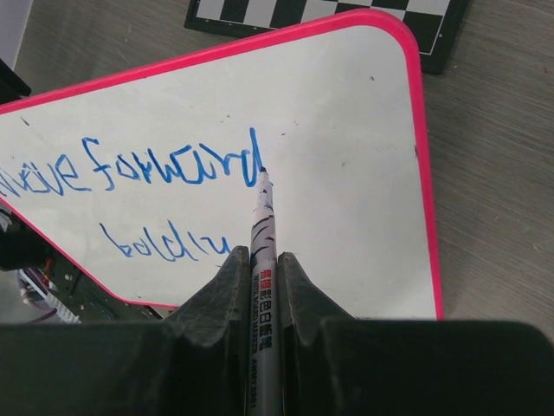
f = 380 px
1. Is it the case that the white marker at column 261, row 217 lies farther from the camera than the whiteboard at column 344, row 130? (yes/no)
no
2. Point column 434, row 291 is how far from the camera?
Roughly 11.4 inches.
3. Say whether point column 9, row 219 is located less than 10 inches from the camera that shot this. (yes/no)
no
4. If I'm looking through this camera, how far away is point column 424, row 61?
Depth: 14.0 inches.
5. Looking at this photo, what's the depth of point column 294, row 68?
Maybe 7.3 inches.
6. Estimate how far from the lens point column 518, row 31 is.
About 13.2 inches.
